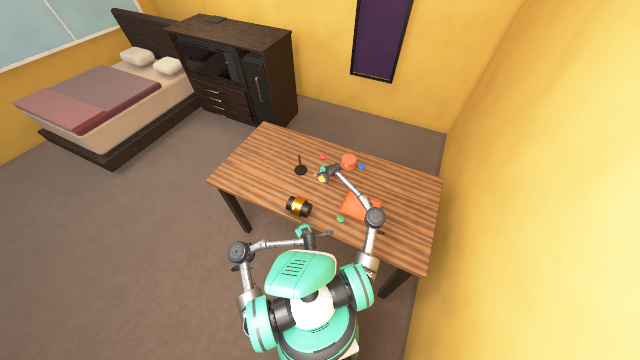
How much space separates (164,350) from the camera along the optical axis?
5.243 ft

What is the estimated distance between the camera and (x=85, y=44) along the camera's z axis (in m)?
2.97

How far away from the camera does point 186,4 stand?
3.26m

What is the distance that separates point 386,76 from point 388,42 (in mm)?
372

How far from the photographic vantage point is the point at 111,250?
2.04 m

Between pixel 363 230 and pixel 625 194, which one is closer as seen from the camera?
pixel 625 194

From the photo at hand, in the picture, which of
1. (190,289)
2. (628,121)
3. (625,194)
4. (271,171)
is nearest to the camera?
(625,194)

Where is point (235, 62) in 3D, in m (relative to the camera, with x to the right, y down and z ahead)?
(-0.927, -1.289, 2.475)

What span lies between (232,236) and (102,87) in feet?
7.90

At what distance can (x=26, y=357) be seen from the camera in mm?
1578

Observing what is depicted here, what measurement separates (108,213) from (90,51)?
2.40m

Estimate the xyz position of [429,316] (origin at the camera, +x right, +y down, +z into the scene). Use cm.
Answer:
(67.5, 84.1, 139.1)

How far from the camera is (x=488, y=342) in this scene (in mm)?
806

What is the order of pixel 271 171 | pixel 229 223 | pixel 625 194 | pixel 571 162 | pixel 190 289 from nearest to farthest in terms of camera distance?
pixel 625 194
pixel 571 162
pixel 271 171
pixel 190 289
pixel 229 223

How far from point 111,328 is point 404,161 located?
3.05m

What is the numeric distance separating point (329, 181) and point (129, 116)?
253.9 cm

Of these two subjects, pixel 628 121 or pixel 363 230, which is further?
pixel 363 230

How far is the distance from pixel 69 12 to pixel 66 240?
2.73 m

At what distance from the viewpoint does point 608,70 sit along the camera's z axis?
723 mm

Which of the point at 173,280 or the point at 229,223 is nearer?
the point at 173,280

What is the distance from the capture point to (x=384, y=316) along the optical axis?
5.638 feet

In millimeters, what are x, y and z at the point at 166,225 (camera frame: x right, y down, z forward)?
(-1489, 441, 2189)

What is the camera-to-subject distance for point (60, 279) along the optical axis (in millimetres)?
1891
